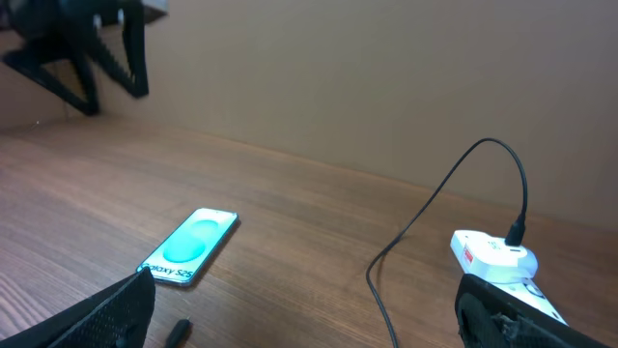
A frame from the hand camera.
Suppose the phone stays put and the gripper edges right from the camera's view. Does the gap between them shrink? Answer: no
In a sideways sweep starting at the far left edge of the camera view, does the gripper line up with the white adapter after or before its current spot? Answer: after
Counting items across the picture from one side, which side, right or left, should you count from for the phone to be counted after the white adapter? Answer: right
